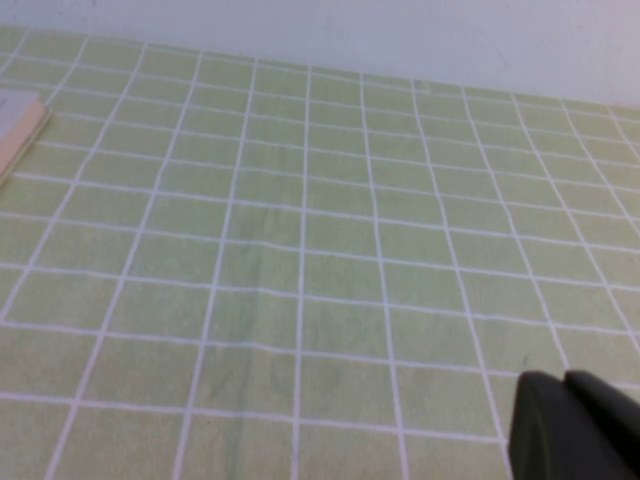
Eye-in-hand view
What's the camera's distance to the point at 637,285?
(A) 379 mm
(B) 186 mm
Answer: (A)
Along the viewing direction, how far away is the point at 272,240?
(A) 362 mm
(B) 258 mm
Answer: (A)
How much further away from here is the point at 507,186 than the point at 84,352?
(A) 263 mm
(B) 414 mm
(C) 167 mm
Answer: (C)
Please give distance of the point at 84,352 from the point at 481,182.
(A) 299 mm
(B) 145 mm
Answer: (A)
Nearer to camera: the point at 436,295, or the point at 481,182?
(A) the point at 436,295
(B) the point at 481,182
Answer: (A)
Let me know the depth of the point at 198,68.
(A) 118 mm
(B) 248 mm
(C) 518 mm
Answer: (C)
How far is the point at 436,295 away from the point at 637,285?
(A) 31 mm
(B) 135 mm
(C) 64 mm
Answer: (B)
